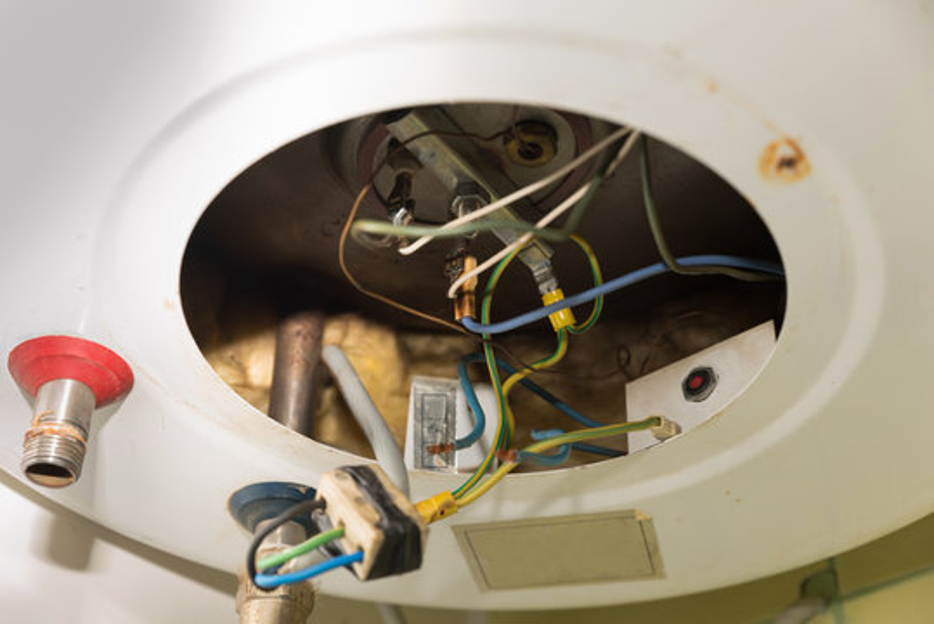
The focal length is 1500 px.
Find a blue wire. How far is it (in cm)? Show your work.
Pixel: (617, 286)
Opposite edges: (465, 325), (780, 266)
Size in pixels = sqrt((780 - 465)^2 + (325 - 266)^2) = 320 px
Physical size: about 11.1 cm
Distance from the camera = focal length * physical size / size in pixels = 1500 * 11.1 / 320 = 52.0 cm
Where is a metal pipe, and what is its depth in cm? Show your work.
Pixel: (297, 371)
Opposite edges: (291, 429), (302, 312)
Size in pixels = sqrt((302 - 291)^2 + (429 - 312)^2) = 118 px
Physical size: about 4.9 cm
Distance from the camera = focal length * physical size / size in pixels = 1500 * 4.9 / 118 = 62.3 cm
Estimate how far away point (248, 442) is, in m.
0.556
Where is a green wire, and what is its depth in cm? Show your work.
Pixel: (501, 224)
Opposite edges: (356, 231), (591, 200)
Size in pixels = sqrt((591 - 356)^2 + (231 - 200)^2) = 237 px
Physical size: about 7.7 cm
Distance from the camera = focal length * physical size / size in pixels = 1500 * 7.7 / 237 = 48.7 cm
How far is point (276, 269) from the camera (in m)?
0.660
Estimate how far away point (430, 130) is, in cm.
52.9
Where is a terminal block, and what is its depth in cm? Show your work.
Pixel: (373, 520)
Opposite edges: (335, 470), (409, 571)
Size in pixels = sqrt((409 - 335)^2 + (571 - 470)^2) = 125 px
Physical size: about 3.9 cm
Distance from the camera = focal length * physical size / size in pixels = 1500 * 3.9 / 125 = 46.8 cm
